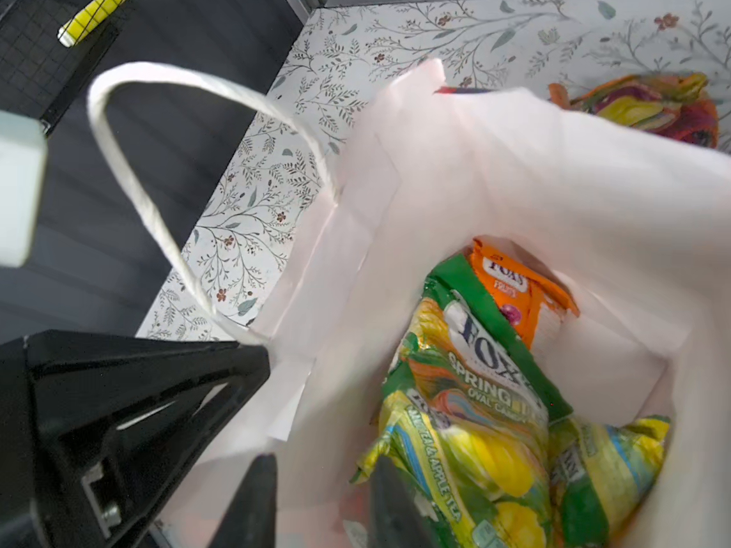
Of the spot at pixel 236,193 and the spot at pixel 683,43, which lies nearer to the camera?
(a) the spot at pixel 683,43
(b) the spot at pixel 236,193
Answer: a
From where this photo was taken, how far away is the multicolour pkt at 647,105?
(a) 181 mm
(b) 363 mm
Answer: b
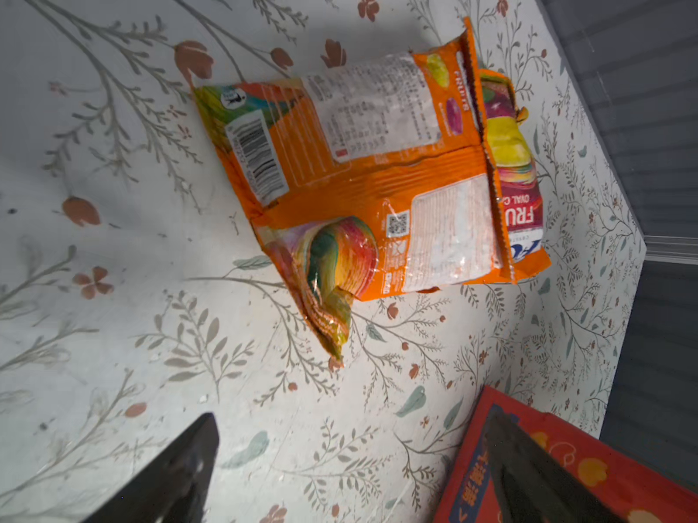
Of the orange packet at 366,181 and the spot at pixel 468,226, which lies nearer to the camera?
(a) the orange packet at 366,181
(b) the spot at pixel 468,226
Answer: a
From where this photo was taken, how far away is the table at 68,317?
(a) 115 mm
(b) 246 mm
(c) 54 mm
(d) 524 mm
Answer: a
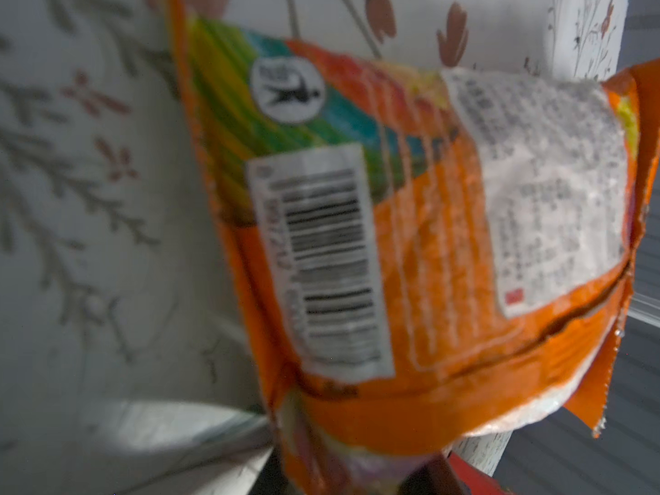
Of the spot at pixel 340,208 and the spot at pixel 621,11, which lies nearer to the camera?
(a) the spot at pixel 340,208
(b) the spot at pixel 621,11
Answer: a
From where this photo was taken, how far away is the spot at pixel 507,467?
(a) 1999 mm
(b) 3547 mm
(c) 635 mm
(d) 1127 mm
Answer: c
